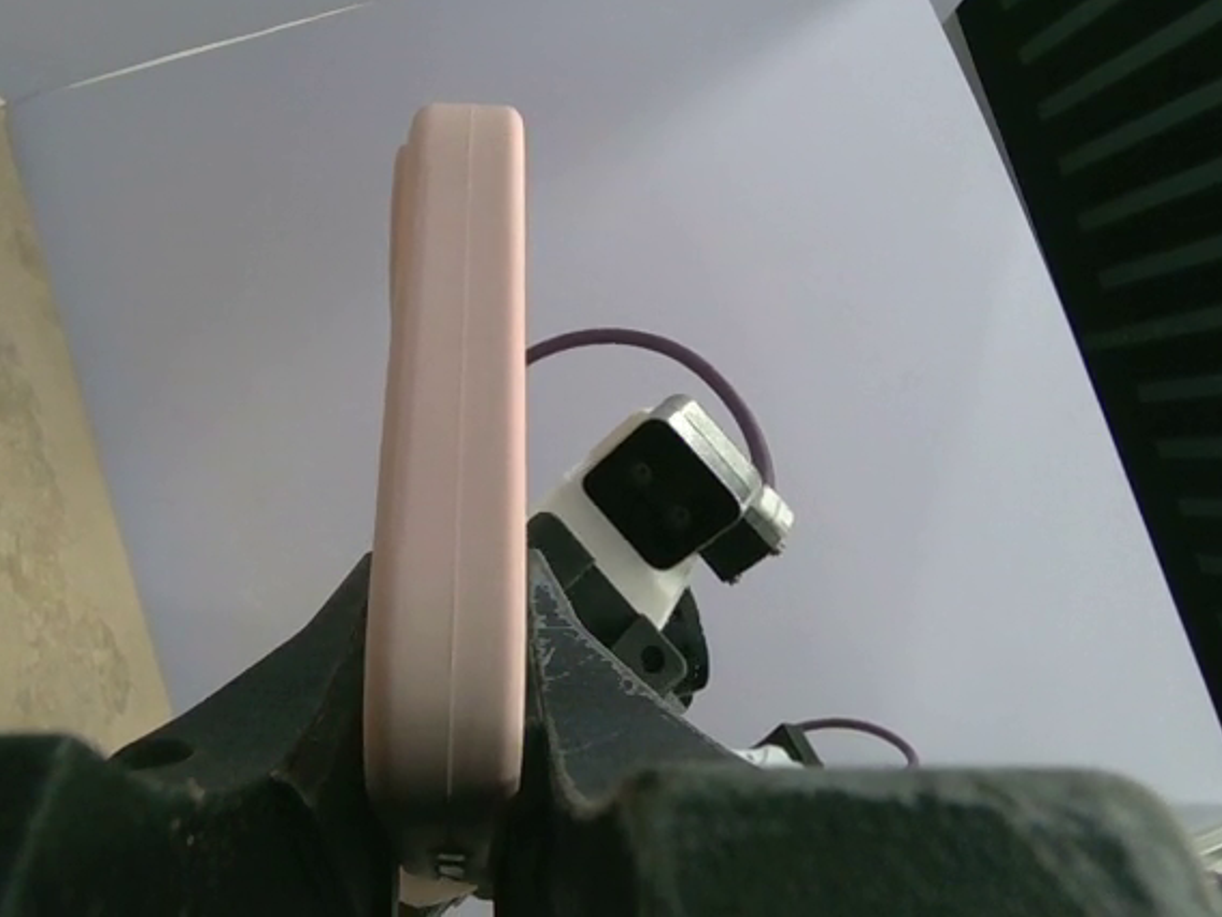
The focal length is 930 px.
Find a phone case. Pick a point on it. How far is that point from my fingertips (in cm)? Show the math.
Where the fingertips would meet: at (459, 568), depth ≈ 14.8 cm
Phone case: at (450, 511), depth ≈ 7.5 cm
Ahead = object depth - fingertip depth = 7.5 - 14.8 = -7.3 cm
Right of the fingertips ≈ 0.3 cm
Down from the fingertips ≈ -1.7 cm
Straight-line distance = √(ahead² + right² + down²) = √((-7.3)² + 0.3² + (-1.7)²) = 7.5 cm
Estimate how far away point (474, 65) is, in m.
0.91
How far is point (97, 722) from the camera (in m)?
0.64
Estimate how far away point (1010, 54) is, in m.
2.48
